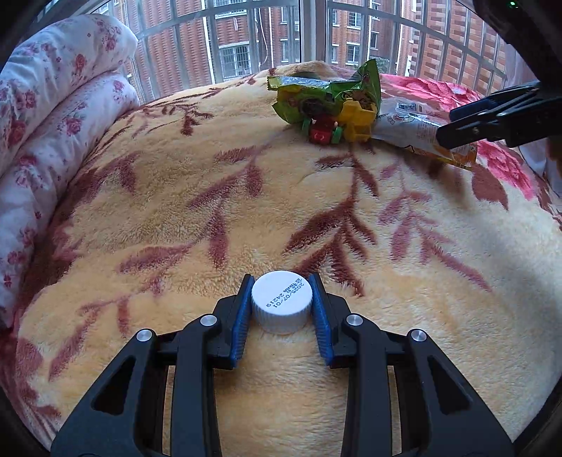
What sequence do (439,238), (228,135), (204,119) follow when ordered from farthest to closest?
(204,119), (228,135), (439,238)

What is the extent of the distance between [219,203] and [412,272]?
150 mm

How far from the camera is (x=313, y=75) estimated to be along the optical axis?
199 mm

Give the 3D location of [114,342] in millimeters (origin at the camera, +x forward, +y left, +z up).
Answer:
(78, 92, -62)

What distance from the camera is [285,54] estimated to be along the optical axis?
1.459 feet

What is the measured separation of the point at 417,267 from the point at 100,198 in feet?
1.008

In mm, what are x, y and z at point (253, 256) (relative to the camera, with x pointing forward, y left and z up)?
(137, 19, -18)

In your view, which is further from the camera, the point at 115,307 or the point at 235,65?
the point at 235,65

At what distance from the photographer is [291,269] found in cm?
13.1

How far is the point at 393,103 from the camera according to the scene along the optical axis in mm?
203

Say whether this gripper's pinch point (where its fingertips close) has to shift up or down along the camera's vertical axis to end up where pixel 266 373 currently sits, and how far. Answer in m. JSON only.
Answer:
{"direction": "down", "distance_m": 0.028}

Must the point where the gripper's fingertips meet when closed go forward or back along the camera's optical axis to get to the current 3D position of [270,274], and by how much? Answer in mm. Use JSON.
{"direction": "back", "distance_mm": 19}

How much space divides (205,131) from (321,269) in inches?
8.28

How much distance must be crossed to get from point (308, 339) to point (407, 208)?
0.139 m

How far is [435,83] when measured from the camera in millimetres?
405

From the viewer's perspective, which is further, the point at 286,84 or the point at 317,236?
the point at 286,84

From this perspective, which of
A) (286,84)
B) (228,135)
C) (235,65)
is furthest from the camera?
(235,65)

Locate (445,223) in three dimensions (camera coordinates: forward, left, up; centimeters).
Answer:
(15.5, -14.7, 0.5)

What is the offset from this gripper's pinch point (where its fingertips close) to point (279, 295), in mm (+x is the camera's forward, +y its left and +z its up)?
(-32, 2, 3)

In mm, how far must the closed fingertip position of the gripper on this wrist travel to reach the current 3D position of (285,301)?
35

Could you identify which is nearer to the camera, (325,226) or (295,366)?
(295,366)

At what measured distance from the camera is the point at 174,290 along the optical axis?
0.381ft

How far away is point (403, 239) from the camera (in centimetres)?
14.6

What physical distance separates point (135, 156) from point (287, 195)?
18.7 cm

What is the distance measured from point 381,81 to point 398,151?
1.209 feet

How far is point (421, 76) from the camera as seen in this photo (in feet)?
1.611

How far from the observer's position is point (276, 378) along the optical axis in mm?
77
